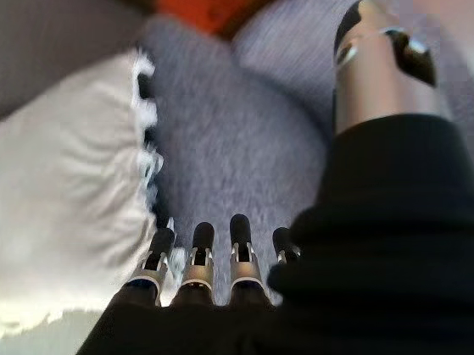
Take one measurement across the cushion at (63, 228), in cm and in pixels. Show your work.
Physical size ≈ 31.3 cm
Opposite edges: (50, 88), (71, 311)
Size in the image = √((71 − 50)² + (311 − 88)²) = 224 px
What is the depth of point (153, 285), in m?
0.091
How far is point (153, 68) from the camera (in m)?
0.411
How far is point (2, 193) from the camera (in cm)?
34.9
